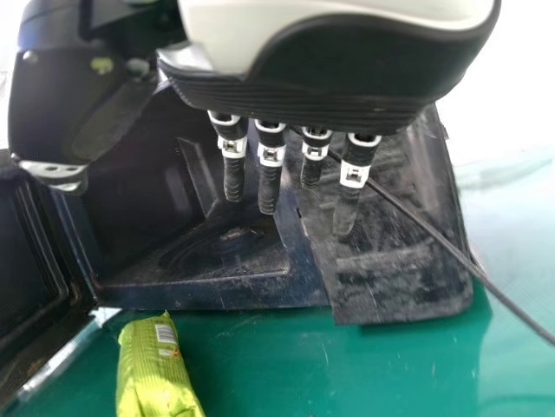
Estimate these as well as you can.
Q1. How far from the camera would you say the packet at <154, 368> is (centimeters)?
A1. Somewhere near 17.4 centimeters.

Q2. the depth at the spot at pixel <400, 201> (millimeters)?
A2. The spot at pixel <400, 201> sits about 191 millimeters away.

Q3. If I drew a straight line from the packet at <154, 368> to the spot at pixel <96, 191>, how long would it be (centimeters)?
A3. They're about 33.2 centimeters apart.

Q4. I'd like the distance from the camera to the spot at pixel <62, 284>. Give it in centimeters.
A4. Around 32.7 centimeters.

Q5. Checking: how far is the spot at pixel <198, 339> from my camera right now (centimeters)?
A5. Around 28.9 centimeters.

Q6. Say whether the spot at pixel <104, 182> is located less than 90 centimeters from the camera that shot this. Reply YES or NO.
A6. YES

